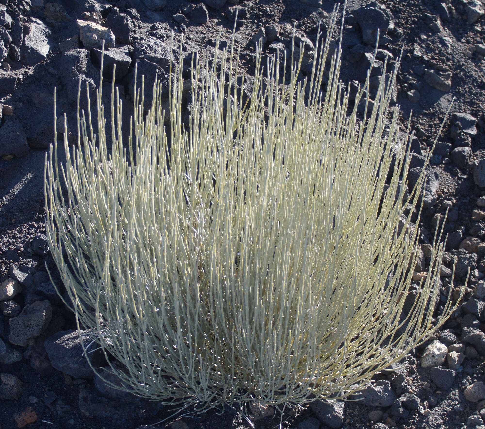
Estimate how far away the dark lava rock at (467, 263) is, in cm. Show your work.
Endpoints: (461, 249), (461, 278)
Actual size ≈ 17.4 cm
Size in pixels = 278 - 249 = 29 px
Focal length ≈ 450 px
Depth = focal length · actual size / size in pixels = 450 · 17.4 / 29 = 270.0 cm
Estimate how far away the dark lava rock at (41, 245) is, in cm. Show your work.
Endpoints: (40, 233), (40, 255)
Actual size ≈ 12.0 cm
Size in pixels = 255 - 233 = 22 px
Depth = focal length · actual size / size in pixels = 450 · 12.0 / 22 = 245.5 cm
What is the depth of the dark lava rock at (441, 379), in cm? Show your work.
Endpoints: (430, 376), (455, 376)
Actual size ≈ 11.8 cm
Size in pixels = 455 - 430 = 25 px
Depth = focal length · actual size / size in pixels = 450 · 11.8 / 25 = 212.4 cm
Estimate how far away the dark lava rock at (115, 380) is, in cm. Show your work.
Endpoints: (93, 377), (138, 399)
Actual size ≈ 22.0 cm
Size in pixels = √((138 - 93)² + (399 - 377)²) = 50 px
Depth = focal length · actual size / size in pixels = 450 · 22.0 / 50 = 198.0 cm
